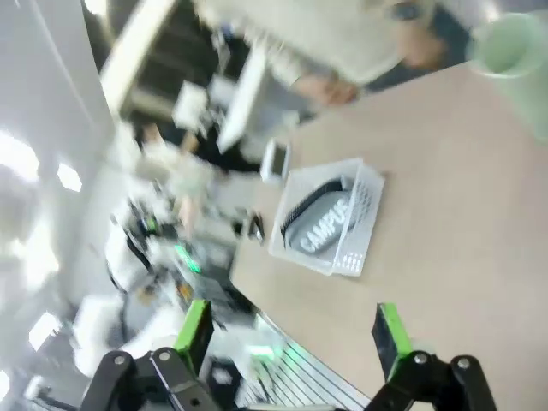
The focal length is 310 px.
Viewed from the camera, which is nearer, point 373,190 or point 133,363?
point 133,363

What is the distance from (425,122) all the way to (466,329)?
0.993 feet

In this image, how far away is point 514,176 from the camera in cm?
27.2

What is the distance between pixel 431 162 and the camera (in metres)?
0.399

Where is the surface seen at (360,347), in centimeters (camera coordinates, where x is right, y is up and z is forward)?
(14.2, -20.6, 44.5)

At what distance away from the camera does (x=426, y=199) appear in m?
0.397

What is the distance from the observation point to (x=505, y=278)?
10.30 inches

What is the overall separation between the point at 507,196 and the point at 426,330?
0.192 meters

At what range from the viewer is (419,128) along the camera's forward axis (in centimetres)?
43.3

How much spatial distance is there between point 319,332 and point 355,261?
17.7cm

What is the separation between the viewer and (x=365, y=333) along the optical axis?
0.441m

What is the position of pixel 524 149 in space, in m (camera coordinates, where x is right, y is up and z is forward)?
(0.286, 0.074, 0.260)

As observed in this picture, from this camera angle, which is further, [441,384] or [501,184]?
[501,184]

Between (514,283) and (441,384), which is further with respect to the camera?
(514,283)

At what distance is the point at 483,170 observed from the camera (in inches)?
12.44

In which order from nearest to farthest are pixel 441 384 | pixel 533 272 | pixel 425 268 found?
pixel 441 384 → pixel 533 272 → pixel 425 268

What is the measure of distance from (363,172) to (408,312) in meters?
0.209

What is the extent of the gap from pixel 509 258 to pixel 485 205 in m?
0.072

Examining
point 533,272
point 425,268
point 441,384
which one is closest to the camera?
point 441,384

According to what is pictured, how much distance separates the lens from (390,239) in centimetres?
44.9

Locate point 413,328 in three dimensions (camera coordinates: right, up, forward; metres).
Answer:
(0.189, -0.149, 0.363)

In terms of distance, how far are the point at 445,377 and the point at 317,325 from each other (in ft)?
1.682

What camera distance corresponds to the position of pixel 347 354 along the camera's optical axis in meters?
0.466
